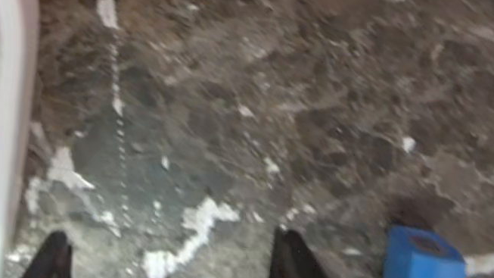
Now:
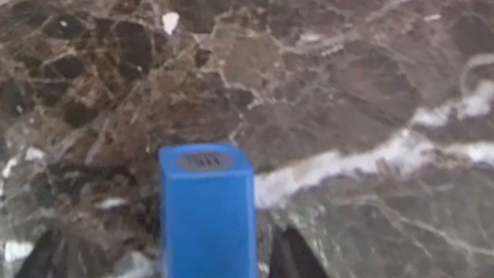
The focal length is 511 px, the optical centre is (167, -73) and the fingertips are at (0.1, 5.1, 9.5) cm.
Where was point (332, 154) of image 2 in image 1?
out of view
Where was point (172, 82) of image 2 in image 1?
[403, 184]
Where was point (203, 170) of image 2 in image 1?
[429, 253]
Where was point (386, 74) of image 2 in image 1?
out of view
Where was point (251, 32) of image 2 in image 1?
[461, 162]
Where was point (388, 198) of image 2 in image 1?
out of view
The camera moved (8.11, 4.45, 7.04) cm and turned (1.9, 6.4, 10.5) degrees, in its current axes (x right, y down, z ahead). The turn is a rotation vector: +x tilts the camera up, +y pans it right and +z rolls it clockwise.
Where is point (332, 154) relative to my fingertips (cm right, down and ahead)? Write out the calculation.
In image 1: out of view, so can't triangulate
Depth by eye ~ 13.1 cm
Right of the camera ~ 4.2 cm
Down from the camera ~ 5.4 cm
From the fingertips = (right, down, depth) - fingertips = (4.2, 5.4, 13.1) - (0.1, 5.1, 9.5) = (4.1, 0.3, 3.6) cm
If I closed now, would that point be between the fingertips? no
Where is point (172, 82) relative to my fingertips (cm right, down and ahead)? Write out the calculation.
In image 1: (403, 184)
Lens distortion: small
Without the rotation = (403, 184) rotated by (-1.9, -6.4, -10.5) degrees = (382, 151)
Parallax in x = 382 - 172 = 210 px
Pixels from centre = 382 - 167 = 215 px
Depth = (focal length * move right - pixels from centre * move ahead) / parallax = (511 * 8.11 - 215 * 7.04) / 210 = (4144.21 - 1513.6) / 210 = 2630.61 / 210 = 12.5 cm
Right of the camera ~ 0.1 cm
Down from the camera ~ 3.5 cm
From the fingertips = (right, down, depth) - fingertips = (0.1, 3.5, 12.5) - (0.1, 5.1, 9.5) = (0.0, -1.6, 3.0) cm
If I closed now, would that point be between the fingertips? no
